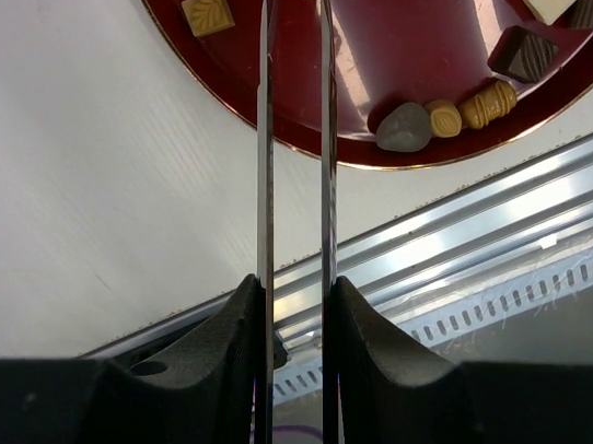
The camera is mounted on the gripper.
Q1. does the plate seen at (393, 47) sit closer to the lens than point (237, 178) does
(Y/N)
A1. Y

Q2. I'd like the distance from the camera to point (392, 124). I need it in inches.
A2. 10 in

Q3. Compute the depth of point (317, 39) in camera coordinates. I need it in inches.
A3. 10 in

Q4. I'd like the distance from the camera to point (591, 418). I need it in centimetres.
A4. 3 cm

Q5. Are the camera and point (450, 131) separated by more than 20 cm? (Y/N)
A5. Y

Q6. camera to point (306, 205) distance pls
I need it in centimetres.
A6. 31 cm

